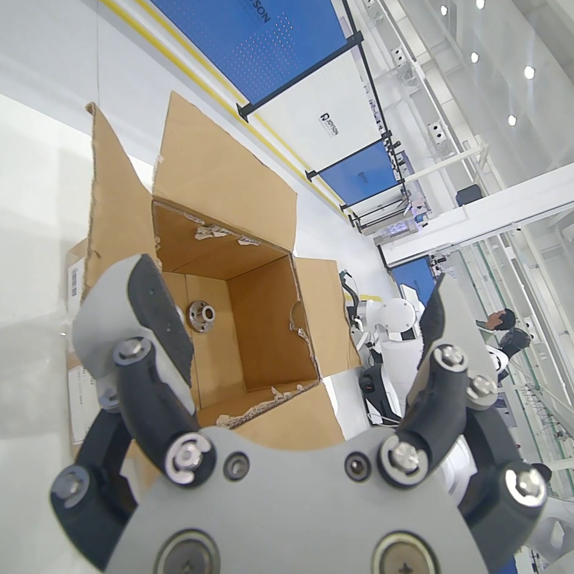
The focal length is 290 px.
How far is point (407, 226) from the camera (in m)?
6.16
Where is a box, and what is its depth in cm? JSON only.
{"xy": [267, 329], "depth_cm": 54.6}
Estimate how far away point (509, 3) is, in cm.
539.8
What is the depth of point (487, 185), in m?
6.27
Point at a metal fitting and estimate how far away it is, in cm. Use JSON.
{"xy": [201, 315], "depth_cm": 49.8}
